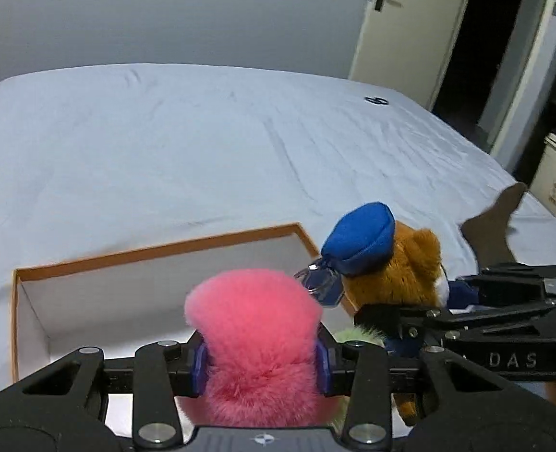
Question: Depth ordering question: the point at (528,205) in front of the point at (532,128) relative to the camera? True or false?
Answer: True

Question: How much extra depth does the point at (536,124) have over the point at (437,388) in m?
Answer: 1.68

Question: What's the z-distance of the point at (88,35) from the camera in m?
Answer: 1.61

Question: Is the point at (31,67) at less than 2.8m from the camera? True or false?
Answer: True

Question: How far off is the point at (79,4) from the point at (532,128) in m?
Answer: 2.79

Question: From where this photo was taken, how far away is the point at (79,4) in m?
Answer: 1.48

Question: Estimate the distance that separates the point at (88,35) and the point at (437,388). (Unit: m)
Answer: 2.22

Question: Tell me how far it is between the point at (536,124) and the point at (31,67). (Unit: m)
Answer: 3.13

